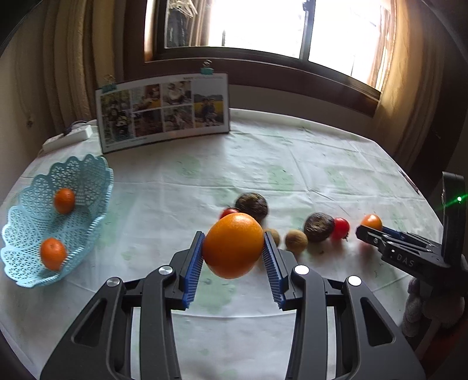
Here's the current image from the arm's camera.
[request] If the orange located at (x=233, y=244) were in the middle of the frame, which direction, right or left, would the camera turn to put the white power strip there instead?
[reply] left
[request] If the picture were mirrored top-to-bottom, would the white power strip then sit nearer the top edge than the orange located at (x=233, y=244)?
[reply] no
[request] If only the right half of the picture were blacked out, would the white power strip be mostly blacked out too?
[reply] no
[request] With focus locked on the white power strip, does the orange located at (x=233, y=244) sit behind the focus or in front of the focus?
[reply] in front of the focus
